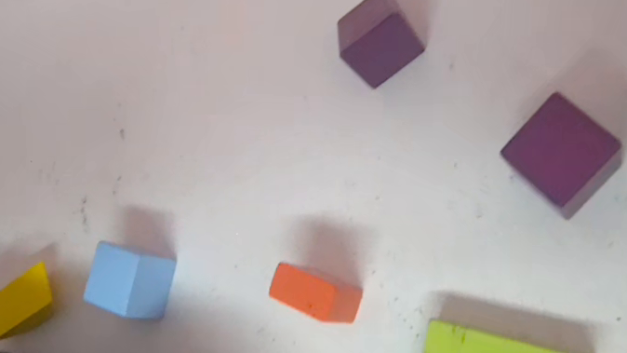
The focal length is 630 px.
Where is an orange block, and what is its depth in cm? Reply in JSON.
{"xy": [301, 288], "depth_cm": 26.7}
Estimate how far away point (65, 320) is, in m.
0.369
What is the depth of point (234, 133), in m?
0.337
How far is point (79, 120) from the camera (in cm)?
39.7
